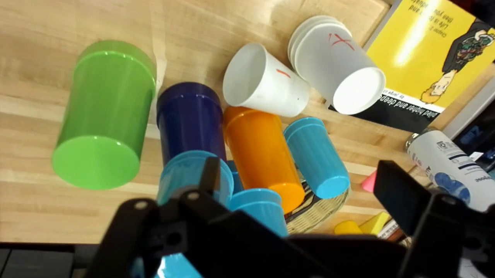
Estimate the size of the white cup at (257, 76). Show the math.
Actual size ≈ 10.9 cm
Edge pixels: (226, 70), (309, 87)
Size in the image = √((309 - 226)² + (87 - 70)²) = 85 px
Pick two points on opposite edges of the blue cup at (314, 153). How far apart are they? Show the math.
Actual size ≈ 13.1 cm
Edge pixels: (298, 120), (335, 196)
Size in the image = √((335 - 298)² + (196 - 120)²) = 85 px
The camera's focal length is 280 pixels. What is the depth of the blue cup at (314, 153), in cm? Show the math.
Distance from the camera = focal length × actual size / size in the image = 280 × 13.1 / 85 = 43.2 cm
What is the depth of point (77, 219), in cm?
49.5
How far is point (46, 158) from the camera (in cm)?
39.5
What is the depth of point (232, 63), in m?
0.35
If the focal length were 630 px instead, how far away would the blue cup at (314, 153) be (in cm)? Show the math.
Distance from the camera = focal length × actual size / size in the image = 630 × 13.1 / 85 = 97.1 cm
